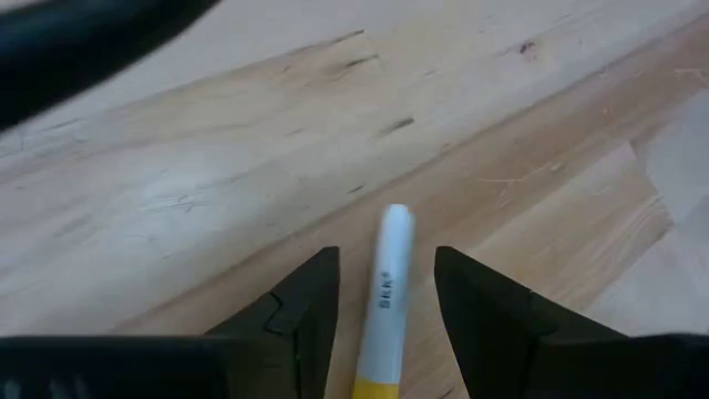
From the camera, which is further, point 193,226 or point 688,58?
point 688,58

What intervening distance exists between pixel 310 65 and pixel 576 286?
9.5 centimetres

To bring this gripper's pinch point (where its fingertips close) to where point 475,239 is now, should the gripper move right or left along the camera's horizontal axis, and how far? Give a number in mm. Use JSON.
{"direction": "right", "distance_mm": 21}

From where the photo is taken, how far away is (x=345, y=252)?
0.085 meters

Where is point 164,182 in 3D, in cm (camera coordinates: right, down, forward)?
(-4.1, -0.4, 7.7)

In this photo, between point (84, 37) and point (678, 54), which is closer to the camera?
point (84, 37)

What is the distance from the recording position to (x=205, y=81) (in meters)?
0.082

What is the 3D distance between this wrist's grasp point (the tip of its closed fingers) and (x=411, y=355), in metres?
0.029

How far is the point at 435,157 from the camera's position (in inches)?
3.75

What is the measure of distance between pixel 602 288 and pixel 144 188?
123 millimetres

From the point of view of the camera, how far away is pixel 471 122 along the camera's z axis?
0.100 metres

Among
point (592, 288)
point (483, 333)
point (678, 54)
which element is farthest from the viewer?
point (678, 54)

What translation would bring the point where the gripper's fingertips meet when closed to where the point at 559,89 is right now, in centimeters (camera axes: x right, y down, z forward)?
(5.3, -5.4, 0.1)

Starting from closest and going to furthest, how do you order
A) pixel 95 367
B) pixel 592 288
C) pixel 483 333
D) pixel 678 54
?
pixel 95 367 → pixel 483 333 → pixel 592 288 → pixel 678 54

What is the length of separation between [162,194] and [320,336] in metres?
0.046

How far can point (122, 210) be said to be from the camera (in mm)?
74

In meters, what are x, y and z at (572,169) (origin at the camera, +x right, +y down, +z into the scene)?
(0.065, -0.010, 0.107)

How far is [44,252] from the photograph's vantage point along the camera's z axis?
0.228 feet

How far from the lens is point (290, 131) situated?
0.086m

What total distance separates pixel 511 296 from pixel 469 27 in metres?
0.077

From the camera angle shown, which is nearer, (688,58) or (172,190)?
(172,190)

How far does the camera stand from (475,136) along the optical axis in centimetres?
9.9

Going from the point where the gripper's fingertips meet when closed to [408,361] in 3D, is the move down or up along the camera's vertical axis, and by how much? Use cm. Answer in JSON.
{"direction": "down", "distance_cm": 1.9}

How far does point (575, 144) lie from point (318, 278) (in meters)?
0.088

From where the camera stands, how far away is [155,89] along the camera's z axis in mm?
79

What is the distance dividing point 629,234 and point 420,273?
0.071 m

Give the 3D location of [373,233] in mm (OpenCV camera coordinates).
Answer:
(4, 7, 88)
